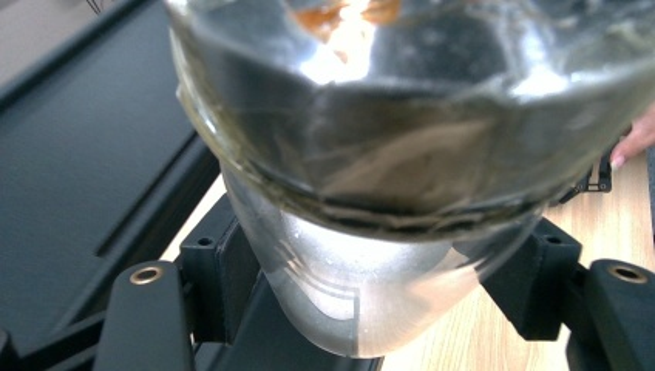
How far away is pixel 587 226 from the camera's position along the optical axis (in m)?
0.48

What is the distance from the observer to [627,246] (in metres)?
0.46

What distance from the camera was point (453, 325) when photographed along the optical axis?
38.9cm

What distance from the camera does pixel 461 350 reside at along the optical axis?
375 millimetres

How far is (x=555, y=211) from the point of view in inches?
19.28
